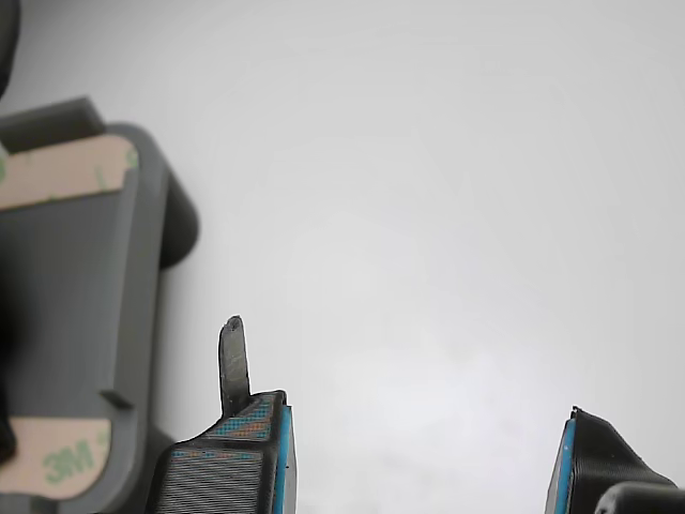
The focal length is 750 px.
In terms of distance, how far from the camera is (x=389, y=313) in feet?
0.965

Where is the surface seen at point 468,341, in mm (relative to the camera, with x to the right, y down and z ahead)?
(44, 26, 282)

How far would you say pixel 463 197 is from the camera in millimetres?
305

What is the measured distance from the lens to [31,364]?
0.260 m

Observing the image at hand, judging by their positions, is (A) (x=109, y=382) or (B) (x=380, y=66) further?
(B) (x=380, y=66)

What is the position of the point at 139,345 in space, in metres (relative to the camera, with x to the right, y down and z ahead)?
(-0.076, 0.025, 0.252)

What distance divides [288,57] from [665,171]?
19.7 centimetres

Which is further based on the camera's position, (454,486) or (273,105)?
(273,105)

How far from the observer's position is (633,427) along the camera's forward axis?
0.832 ft

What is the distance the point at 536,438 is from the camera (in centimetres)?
26.0

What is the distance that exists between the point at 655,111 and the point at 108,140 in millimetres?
249

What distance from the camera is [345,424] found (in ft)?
0.911

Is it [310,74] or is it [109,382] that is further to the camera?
[310,74]

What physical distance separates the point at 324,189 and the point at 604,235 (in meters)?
0.123

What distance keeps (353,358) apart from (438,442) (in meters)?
0.049

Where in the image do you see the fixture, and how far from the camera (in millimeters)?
(75, 310), 268 millimeters

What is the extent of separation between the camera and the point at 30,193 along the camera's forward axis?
0.300 m

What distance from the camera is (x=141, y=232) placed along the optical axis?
0.265 m
